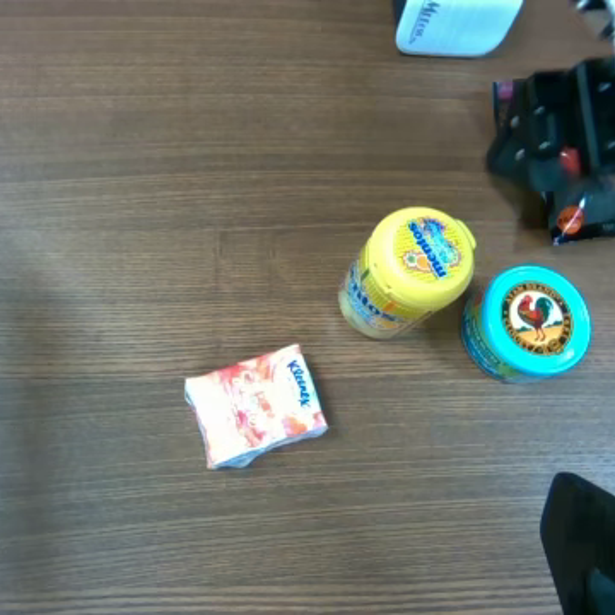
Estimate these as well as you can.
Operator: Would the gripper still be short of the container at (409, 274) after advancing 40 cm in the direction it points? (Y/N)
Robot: N
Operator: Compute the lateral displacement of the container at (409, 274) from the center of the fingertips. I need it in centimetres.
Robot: Right 7.3 cm
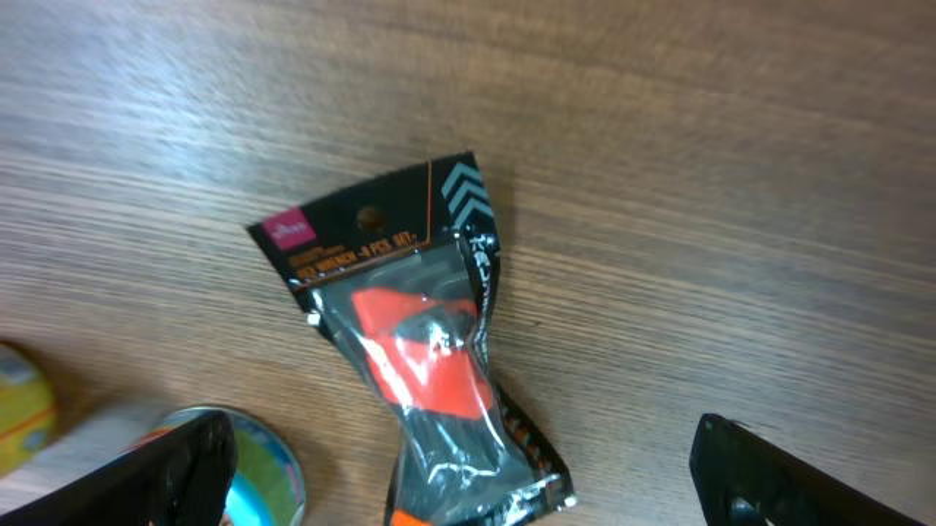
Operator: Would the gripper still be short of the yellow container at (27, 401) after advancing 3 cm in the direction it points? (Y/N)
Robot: Y
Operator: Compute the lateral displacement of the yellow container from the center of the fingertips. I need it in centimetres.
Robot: Left 16.6 cm
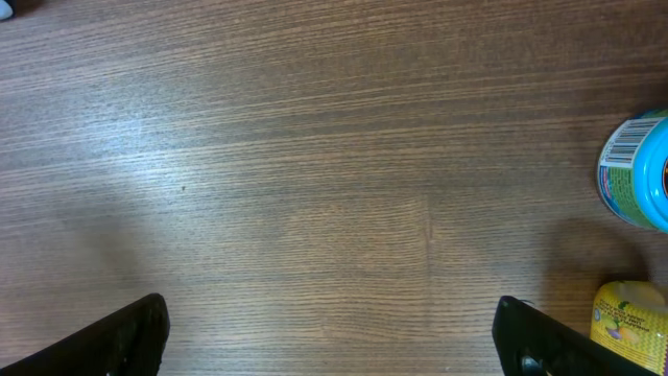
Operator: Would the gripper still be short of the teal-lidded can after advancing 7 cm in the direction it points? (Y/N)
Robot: Y
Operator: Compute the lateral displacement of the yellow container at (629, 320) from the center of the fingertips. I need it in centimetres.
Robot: Right 15.8 cm
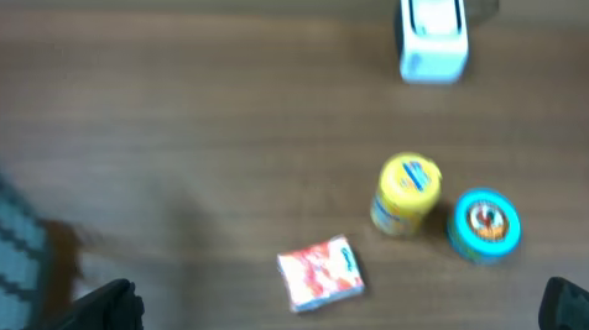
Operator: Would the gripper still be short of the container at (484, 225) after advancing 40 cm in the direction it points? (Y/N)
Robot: N
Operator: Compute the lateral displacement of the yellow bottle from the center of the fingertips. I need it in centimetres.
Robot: Right 6.4 cm
